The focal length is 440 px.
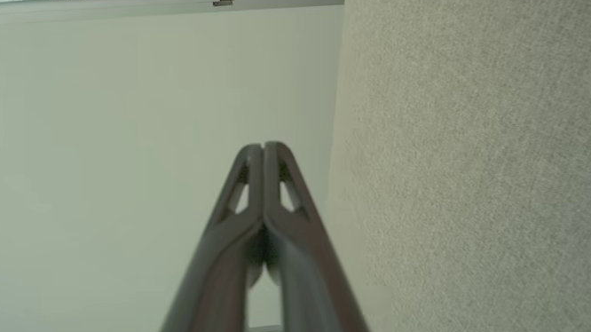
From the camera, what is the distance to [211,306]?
6.7cm

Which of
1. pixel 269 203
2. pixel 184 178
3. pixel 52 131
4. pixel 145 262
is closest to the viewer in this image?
pixel 269 203

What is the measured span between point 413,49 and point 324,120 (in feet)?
2.142

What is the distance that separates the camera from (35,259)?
101.8cm

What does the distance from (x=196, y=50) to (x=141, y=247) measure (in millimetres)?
521

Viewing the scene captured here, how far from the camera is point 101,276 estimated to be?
42.75 inches

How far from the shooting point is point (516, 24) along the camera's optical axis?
194mm

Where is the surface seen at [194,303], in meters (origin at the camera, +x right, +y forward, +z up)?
(-0.015, 0.066, -0.020)

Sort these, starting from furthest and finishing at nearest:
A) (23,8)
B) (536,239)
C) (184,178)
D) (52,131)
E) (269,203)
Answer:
(184,178) > (52,131) > (23,8) > (536,239) > (269,203)

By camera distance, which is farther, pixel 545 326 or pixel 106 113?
pixel 106 113

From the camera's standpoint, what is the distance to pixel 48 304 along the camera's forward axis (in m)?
1.111

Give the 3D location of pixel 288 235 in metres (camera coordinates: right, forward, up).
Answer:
(-0.001, 0.076, -0.012)

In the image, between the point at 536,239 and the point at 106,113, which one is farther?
the point at 106,113

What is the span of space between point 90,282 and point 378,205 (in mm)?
960

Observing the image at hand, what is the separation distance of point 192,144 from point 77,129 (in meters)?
0.235

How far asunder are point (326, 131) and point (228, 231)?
0.885 meters

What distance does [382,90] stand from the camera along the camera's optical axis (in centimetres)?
34.0

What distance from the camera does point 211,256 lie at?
0.074 meters

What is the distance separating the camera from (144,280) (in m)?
1.121

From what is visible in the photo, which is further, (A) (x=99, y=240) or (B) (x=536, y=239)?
(A) (x=99, y=240)

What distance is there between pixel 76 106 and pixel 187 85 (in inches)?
8.84

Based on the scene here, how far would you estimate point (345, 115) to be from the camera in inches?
18.03

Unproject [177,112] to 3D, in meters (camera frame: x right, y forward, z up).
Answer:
(-0.240, 0.872, 0.108)
